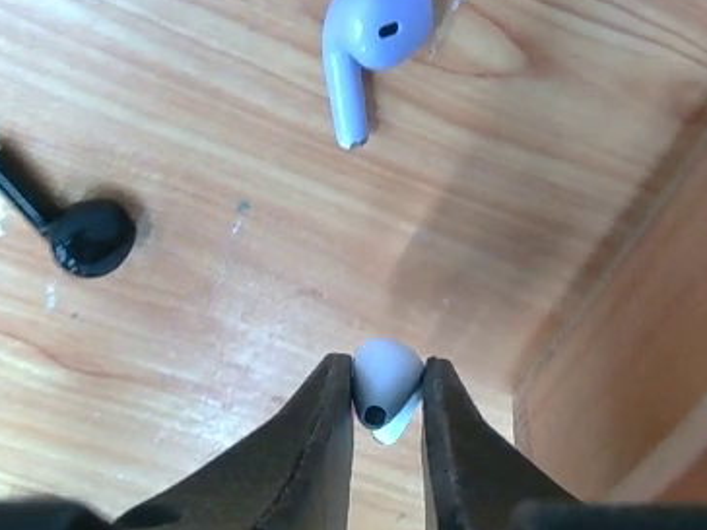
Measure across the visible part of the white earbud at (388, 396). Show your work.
Actual size ~ 1.9 cm
Edges: (388, 338), (388, 443)
Size in the image = 443 - 338 = 105 px
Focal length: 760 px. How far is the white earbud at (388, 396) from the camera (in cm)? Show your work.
Depth = focal length * actual size / size in the image = 760 * 1.9 / 105 = 13.8 cm
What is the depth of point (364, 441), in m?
0.199
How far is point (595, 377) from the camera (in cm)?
15.1
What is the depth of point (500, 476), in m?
0.088
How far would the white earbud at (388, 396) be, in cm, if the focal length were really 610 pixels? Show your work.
Depth = focal length * actual size / size in the image = 610 * 1.9 / 105 = 11.0 cm
